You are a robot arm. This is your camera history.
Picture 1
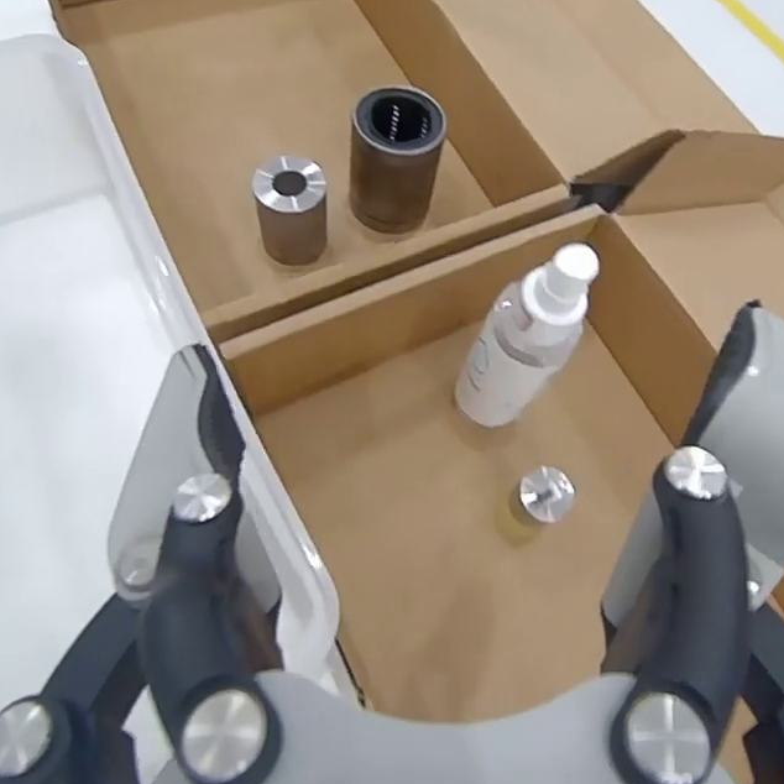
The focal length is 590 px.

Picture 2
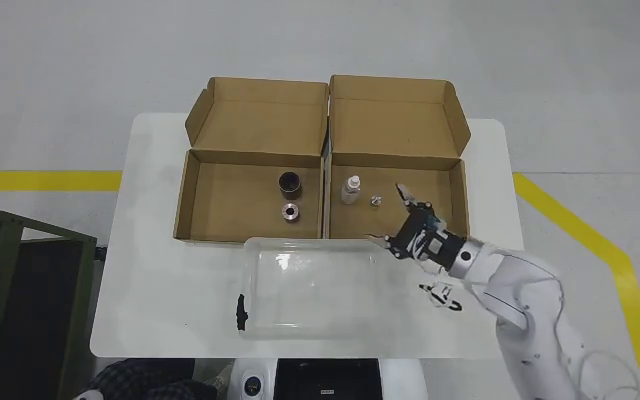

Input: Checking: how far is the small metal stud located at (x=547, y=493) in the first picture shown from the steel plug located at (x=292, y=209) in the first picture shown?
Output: It's about 19.1 cm.
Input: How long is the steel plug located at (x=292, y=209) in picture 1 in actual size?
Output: That's around 6.1 cm.
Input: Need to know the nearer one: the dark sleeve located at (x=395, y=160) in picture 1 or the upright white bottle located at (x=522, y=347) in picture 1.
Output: The upright white bottle is closest.
